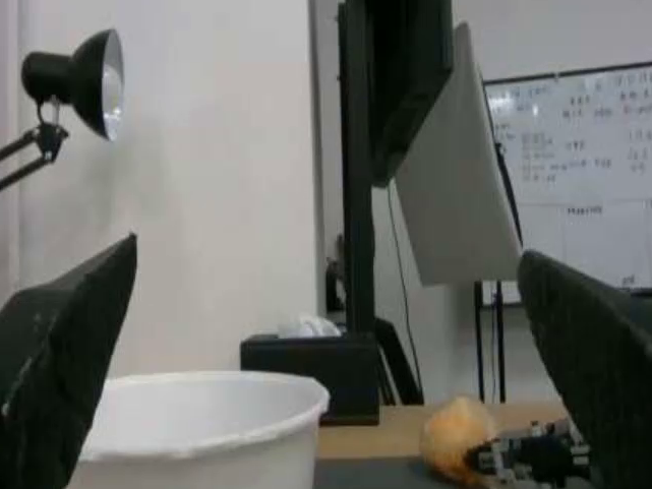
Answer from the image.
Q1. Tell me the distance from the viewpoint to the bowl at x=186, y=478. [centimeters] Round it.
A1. approximately 25 cm

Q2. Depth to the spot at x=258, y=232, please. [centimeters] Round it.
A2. approximately 85 cm

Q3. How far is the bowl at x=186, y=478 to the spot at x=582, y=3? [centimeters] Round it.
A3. approximately 324 cm

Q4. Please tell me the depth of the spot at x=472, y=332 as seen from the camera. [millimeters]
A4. approximately 2959 mm

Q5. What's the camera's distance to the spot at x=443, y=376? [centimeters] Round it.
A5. approximately 296 cm

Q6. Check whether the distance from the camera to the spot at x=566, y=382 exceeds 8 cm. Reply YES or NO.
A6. YES

